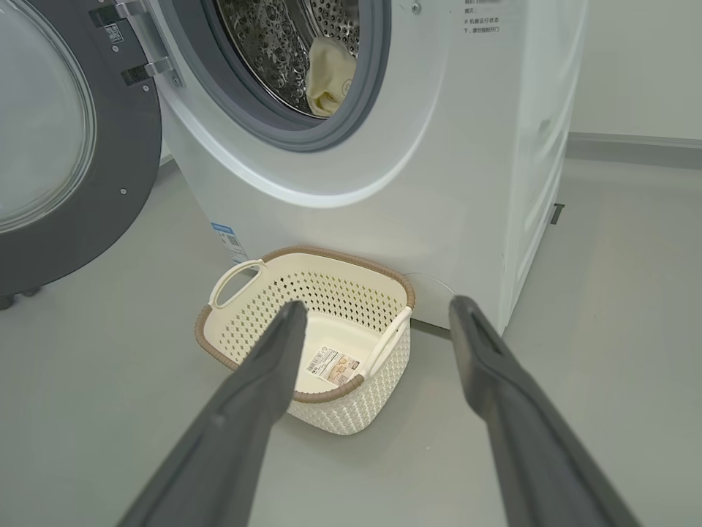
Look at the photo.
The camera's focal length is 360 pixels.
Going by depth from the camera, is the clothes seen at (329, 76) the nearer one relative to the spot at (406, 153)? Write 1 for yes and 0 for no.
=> 0
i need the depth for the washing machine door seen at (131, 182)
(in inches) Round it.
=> 21
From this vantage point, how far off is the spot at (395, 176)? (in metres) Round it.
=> 0.42
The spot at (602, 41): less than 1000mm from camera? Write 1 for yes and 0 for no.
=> 1
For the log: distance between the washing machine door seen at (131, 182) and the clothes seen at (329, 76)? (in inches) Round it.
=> 13
